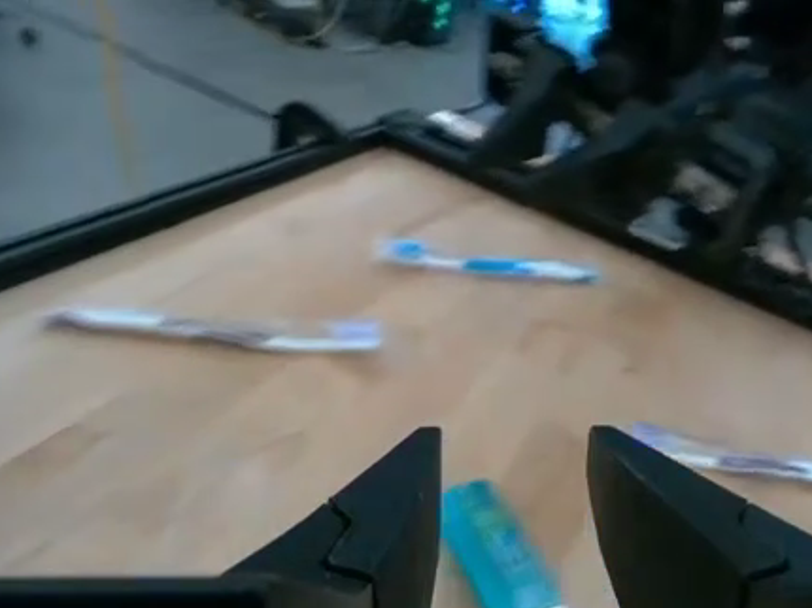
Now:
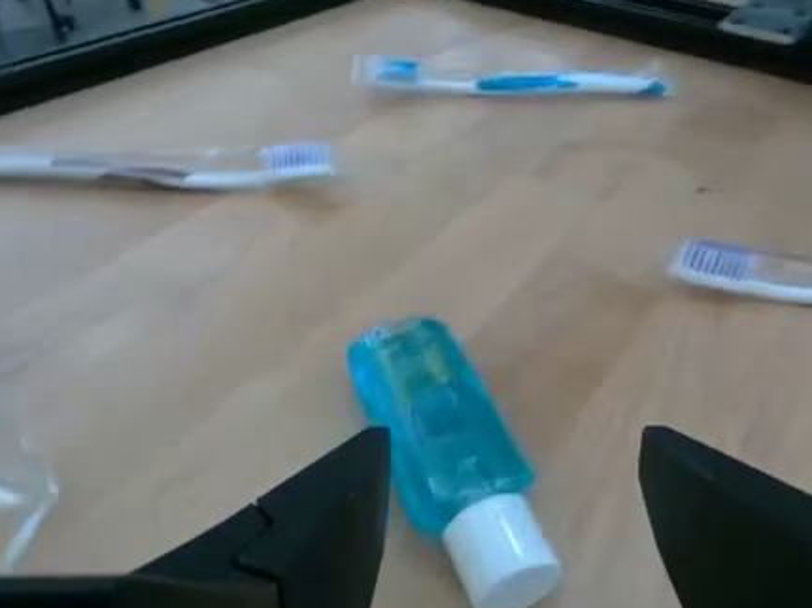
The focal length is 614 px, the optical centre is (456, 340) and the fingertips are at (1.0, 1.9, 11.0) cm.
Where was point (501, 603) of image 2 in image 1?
out of view
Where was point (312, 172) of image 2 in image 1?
[369, 346]
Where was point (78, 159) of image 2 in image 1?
[181, 320]
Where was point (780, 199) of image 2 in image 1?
[677, 380]
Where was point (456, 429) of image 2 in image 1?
[520, 563]
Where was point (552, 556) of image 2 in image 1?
out of view
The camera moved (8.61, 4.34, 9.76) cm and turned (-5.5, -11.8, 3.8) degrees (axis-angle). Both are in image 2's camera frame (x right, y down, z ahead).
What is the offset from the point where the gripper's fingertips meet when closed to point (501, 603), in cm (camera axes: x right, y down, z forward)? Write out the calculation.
Same point in image 1: out of view, so can't triangulate
Depth by eye ≈ 14.0 cm
Right of the camera = (x - centre x) × depth / focal length = (501 - 456) × 14.0 / 614 = 1.0 cm
Down from the camera = (y - centre y) × depth / focal length = (603 - 340) × 14.0 / 614 = 6.0 cm
Offset = (right, down, depth) - fingertips = (1.0, 6.0, 14.0) - (1.0, 1.9, 11.0) = (0.0, 4.1, 3.0) cm
Between the fingers? no
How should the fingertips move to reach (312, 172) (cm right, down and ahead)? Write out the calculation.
Same point in image 1: (369, 346)
Lens distortion: small
With the camera's turn undone = (369, 346) rotated by (5.5, 11.8, -3.8) degrees = (495, 288)
Shift in x = 495 - 312 = 183 px
Pixels from centre = 495 - 456 = 39 px
Depth = (focal length × move right - pixels from centre × move ahead) / shift = (614 × 8.61 - 39 × 9.76) / 183 = (5286.54 - 380.64) / 183 = 4905.9 / 183 = 26.8 cm
Right of the camera = (x - centre x) × depth / focal length = (312 - 456) × 26.8 / 614 = -6.3 cm
Down from the camera = (y - centre y) × depth / focal length = (172 - 340) × 26.8 / 614 = -7.3 cm
Offset = (right, down, depth) - fingertips = (-6.3, -7.3, 26.8) - (1.0, 1.9, 11.0) = (-7.3, -9.2, 15.8) cm
Between the fingers? no
